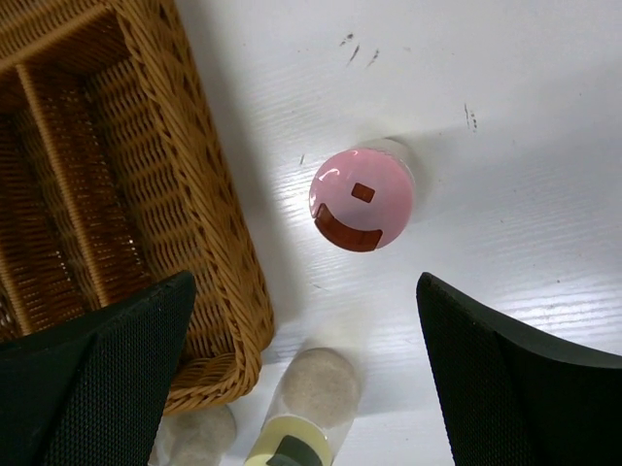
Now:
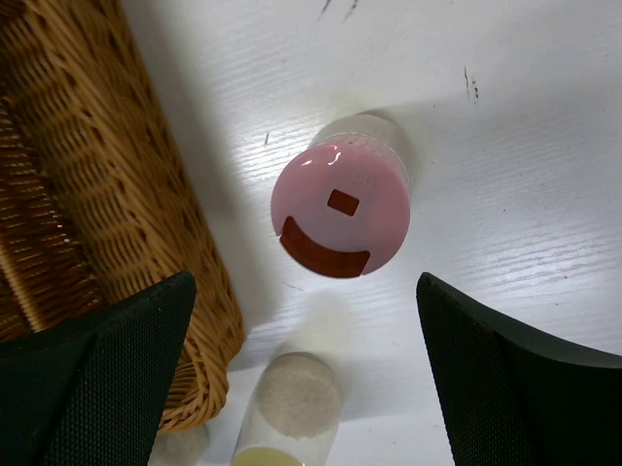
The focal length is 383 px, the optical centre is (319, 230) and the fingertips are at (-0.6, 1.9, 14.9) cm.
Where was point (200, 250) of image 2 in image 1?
[242, 251]
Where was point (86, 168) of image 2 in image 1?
[156, 181]
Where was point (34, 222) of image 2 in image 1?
[109, 223]
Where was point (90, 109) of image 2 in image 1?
[170, 130]
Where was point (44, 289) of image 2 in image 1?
[113, 278]
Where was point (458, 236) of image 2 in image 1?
[461, 243]
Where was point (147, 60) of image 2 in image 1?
[208, 97]
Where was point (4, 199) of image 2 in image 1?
[89, 202]
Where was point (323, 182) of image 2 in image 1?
[348, 178]
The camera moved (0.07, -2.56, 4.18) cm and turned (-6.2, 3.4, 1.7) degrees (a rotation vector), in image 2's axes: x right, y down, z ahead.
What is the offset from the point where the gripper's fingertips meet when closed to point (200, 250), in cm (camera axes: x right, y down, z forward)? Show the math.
Same point in image 1: (242, 251)
Lens distortion: small
With the camera's turn undone = (242, 251) rotated by (6.2, -3.4, -1.7) degrees = (218, 212)
Parallax in y = 212 − 250 = -38 px
Pixels from centre = 212 − 230 = -18 px
Depth = (focal length × move down − pixels from centre × move ahead) / parallax = (383 × (-2.56) − (-18) × 4.18) / (-38) = (-980.48 − (-75.24)) / (-38) = -905.24 / (-38) = 23.8 cm
Right of the camera = (x − centre x) × depth / focal length = (200 − 319) × 23.8 / 383 = -7.4 cm
Down from the camera = (y − centre y) × depth / focal length = (250 − 230) × 23.8 / 383 = 1.2 cm
From the fingertips = (right, down, depth) − fingertips = (-7.4, 1.2, 23.8) − (-0.6, 1.9, 14.9) = (-6.8, -0.7, 8.9) cm
Would the fingertips close on that exact spot? no
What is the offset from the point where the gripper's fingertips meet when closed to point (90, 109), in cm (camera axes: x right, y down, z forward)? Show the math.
Same point in image 1: (170, 130)
Lens distortion: small
With the camera's turn undone = (170, 130) rotated by (6.2, -3.4, -1.7) degrees = (134, 86)
Parallax in x = 134 − 90 = 44 px
Pixels from centre = 134 − 319 = -185 px
Depth = (focal length × move right − pixels from centre × move ahead) / parallax = (383 × 0.07 − (-185) × 4.18) / 44 = (26.81 − (-773.3)) / 44 = 800.11 / 44 = 18.2 cm
Right of the camera = (x − centre x) × depth / focal length = (90 − 319) × 18.2 / 383 = -10.9 cm
Down from the camera = (y − centre y) × depth / focal length = (109 − 230) × 18.2 / 383 = -5.7 cm
From the fingertips = (right, down, depth) − fingertips = (-10.9, -5.7, 18.2) − (-0.6, 1.9, 14.9) = (-10.3, -7.6, 3.3) cm
Would the fingertips close on that exact spot? no
